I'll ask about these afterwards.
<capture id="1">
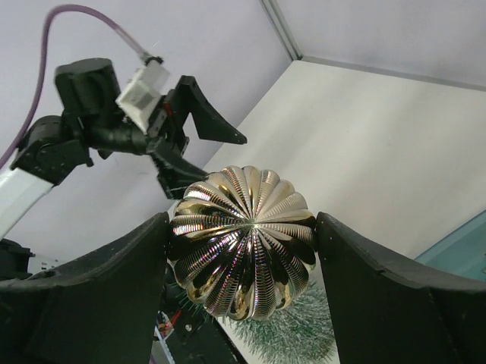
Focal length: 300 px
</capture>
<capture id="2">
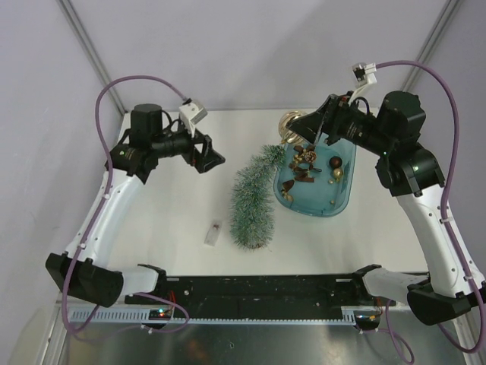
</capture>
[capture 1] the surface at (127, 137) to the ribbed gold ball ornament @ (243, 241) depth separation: 0.262 meters.
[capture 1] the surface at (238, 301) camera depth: 0.126 meters.
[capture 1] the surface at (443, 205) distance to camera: 0.523 meters.
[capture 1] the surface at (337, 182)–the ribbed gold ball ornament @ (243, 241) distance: 0.571 meters.
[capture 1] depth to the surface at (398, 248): 0.529 meters.
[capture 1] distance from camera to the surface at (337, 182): 0.658 meters.
